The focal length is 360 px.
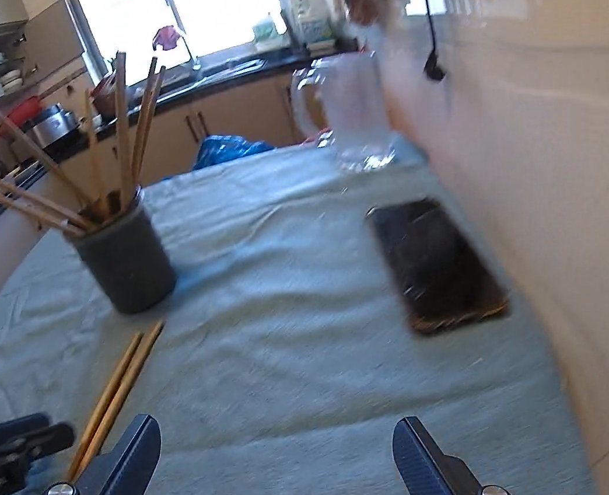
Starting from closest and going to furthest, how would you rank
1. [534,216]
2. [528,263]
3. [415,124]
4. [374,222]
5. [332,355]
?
1. [332,355]
2. [374,222]
3. [534,216]
4. [528,263]
5. [415,124]

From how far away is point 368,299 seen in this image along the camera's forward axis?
268 mm

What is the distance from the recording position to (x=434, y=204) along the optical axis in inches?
13.38

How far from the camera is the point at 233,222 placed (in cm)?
41.1

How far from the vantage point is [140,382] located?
0.794 feet

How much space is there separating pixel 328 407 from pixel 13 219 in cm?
147.3

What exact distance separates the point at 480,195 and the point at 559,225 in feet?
0.762

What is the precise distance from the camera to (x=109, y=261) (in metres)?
0.277

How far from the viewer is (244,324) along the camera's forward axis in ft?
0.891

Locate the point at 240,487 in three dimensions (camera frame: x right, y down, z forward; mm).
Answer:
(-34, 130, 162)

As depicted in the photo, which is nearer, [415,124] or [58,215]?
[58,215]

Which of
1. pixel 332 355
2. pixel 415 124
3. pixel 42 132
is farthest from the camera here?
pixel 42 132

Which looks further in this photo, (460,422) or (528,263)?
(528,263)

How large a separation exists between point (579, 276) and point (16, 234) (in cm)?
162.7

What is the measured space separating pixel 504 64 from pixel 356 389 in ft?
1.416

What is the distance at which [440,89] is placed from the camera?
61.2cm

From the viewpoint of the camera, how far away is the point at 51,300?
14.97 inches

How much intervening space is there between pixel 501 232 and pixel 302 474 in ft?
1.596

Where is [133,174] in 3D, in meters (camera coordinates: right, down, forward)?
(-0.143, -0.068, 0.279)

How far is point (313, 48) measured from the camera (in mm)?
1607

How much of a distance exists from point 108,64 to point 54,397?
215.4cm

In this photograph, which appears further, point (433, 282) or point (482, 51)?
point (482, 51)

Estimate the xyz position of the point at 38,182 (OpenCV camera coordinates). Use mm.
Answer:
(-1157, -361, 1263)
